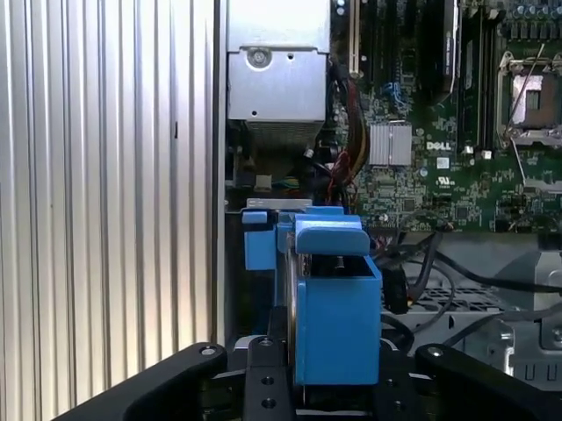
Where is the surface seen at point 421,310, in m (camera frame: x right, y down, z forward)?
(0.123, 0.084, 0.302)

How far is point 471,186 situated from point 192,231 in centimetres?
30.9

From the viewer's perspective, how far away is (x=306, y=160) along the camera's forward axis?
1.050 feet

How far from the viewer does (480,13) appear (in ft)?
1.16

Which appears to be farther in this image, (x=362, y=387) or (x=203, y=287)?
(x=203, y=287)

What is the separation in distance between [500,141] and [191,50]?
0.35 meters

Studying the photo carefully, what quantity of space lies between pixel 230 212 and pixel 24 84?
1.034 feet

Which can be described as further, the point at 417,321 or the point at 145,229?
the point at 145,229

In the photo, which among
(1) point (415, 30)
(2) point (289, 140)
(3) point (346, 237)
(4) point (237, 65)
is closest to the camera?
(3) point (346, 237)

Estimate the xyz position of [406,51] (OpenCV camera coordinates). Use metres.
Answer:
(0.133, -0.174, 0.366)

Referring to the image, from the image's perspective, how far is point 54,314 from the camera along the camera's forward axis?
37.8cm

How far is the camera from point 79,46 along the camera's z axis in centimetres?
37.5

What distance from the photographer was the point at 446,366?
0.317ft

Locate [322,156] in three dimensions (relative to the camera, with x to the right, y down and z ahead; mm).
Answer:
(43, -60, 357)

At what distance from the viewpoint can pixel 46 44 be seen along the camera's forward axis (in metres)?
0.37

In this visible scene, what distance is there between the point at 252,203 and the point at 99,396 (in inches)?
6.35

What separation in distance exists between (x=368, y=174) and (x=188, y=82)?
0.22 meters

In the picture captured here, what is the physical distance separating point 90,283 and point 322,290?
1.200 feet

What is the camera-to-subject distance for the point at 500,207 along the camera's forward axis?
0.38m

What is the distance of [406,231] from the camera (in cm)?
37.5

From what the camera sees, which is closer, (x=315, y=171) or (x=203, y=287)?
(x=315, y=171)

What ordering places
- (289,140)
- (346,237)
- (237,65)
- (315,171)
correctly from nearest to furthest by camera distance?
(346,237), (237,65), (289,140), (315,171)

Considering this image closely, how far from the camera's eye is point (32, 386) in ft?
1.24
